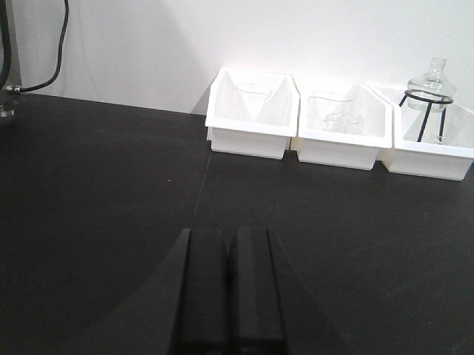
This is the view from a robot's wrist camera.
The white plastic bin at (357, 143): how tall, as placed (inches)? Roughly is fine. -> 4 inches
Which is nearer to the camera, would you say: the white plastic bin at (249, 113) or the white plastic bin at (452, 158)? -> the white plastic bin at (452, 158)
